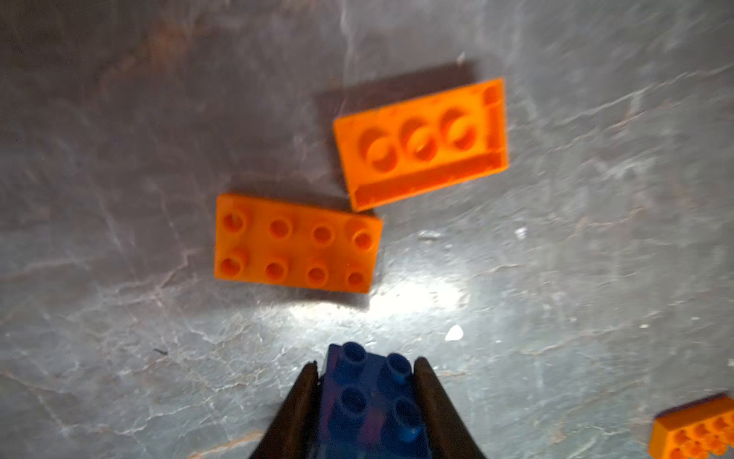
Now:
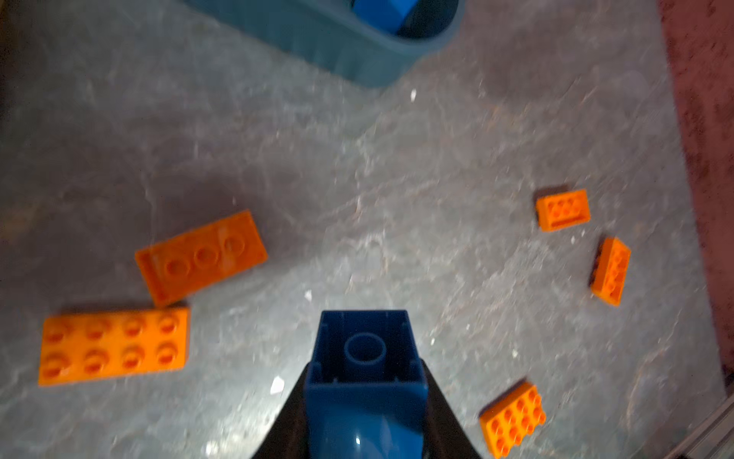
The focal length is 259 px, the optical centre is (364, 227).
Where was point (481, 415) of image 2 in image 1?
[658, 418]
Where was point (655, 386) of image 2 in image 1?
out of view
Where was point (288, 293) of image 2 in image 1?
[497, 224]
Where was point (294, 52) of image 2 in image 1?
out of view
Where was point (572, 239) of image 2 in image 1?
out of view
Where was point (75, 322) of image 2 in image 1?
[257, 208]
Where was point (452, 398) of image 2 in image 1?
[635, 392]
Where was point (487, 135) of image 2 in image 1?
out of view
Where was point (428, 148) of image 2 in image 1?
out of view
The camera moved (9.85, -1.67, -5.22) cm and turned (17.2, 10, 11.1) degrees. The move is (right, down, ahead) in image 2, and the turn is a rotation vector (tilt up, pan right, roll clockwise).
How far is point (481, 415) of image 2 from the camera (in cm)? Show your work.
In image 1: (658, 418)
Lens distortion: small, but non-square pixels can throw off triangulation
Estimated depth ≈ 23.2 cm
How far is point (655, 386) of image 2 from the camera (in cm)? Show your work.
In image 1: out of view, so can't triangulate
Estimated depth ≈ 32.3 cm
